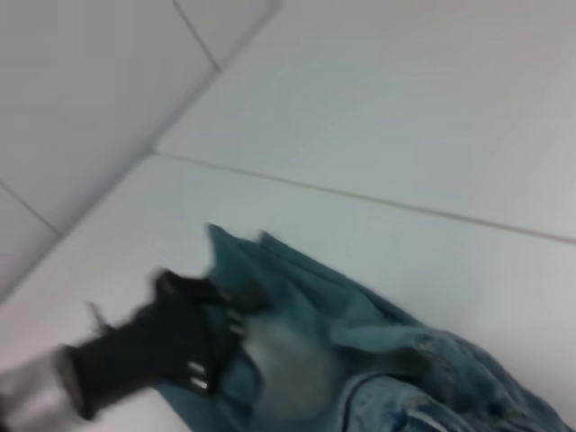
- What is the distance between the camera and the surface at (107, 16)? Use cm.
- 80.8 centimeters.
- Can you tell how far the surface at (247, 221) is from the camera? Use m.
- 0.640 meters.
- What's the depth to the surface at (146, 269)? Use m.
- 0.678 meters.
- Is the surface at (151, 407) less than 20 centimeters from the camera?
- No.
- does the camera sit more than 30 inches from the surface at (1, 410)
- No.
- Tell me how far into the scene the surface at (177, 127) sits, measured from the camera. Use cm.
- 90.6 centimeters.
